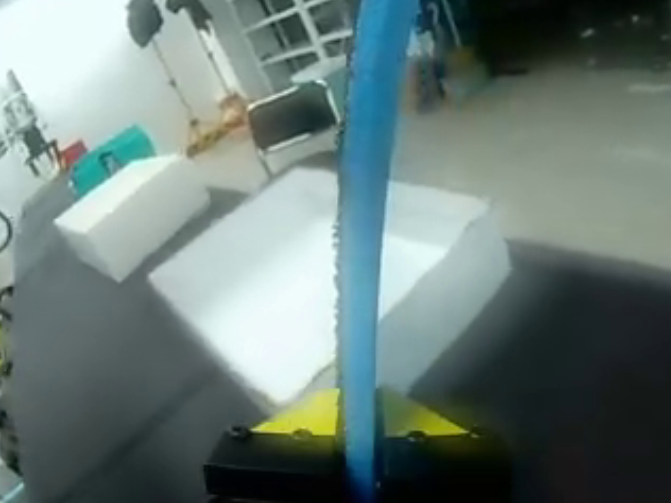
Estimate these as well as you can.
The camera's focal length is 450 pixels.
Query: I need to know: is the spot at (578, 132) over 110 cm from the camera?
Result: Yes
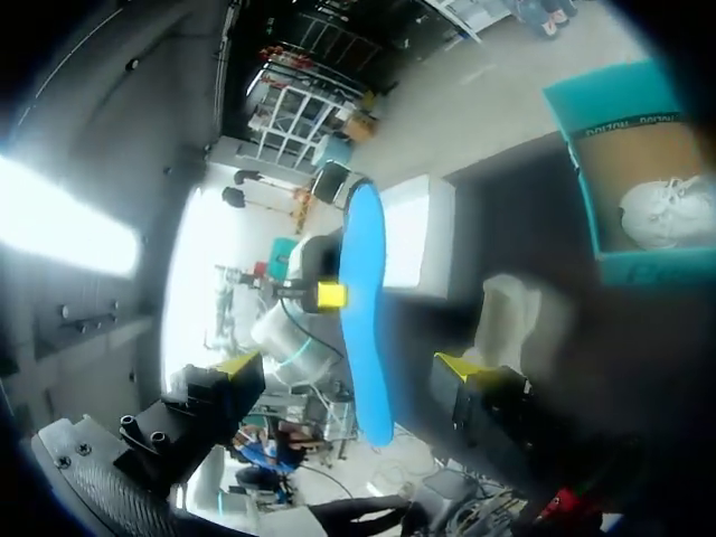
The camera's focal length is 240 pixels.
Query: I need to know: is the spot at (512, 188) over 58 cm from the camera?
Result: No
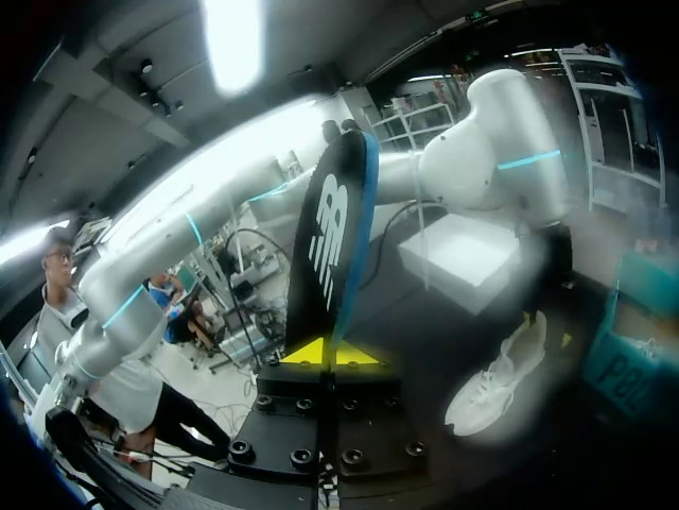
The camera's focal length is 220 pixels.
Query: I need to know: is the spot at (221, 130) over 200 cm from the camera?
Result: Yes
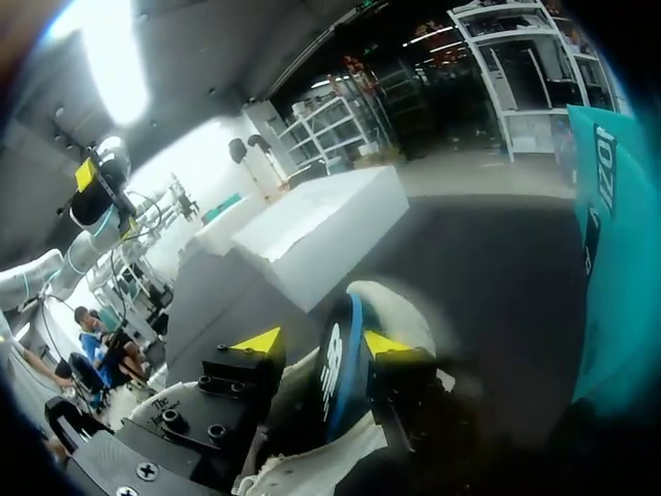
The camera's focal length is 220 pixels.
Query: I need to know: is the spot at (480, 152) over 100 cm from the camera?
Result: Yes
